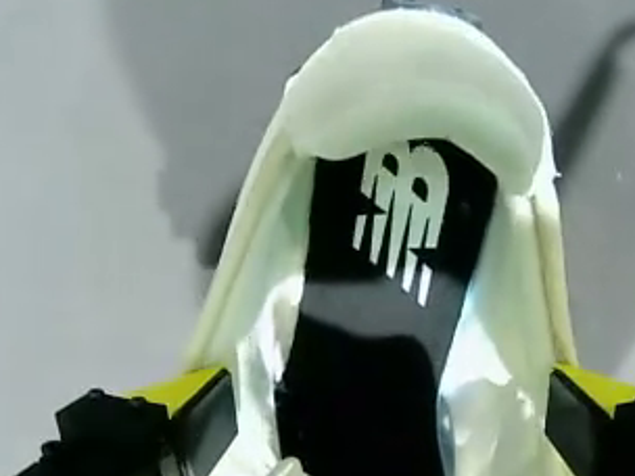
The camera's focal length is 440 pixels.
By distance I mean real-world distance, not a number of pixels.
direct distance the spot at pixel (x=80, y=88)–the spot at pixel (x=186, y=11) ... 6.4 centimeters
sensor-to-spot at pixel (x=598, y=99) distance ... 17.0 centimeters
camera depth of the spot at pixel (x=232, y=136) ... 18.5 centimeters
the spot at pixel (x=51, y=395) camera distance ... 22.2 centimeters
Euclidean distance the spot at pixel (x=232, y=136) to the spot at pixel (x=203, y=257) ... 5.5 centimeters
depth order the spot at pixel (x=197, y=439) vs the spot at pixel (x=80, y=88) - farther ... The spot at pixel (x=80, y=88)
distance between the spot at pixel (x=598, y=99) and the spot at pixel (x=197, y=439) ... 20.9 centimeters
the spot at pixel (x=203, y=257) distance to camera ... 19.7 centimeters
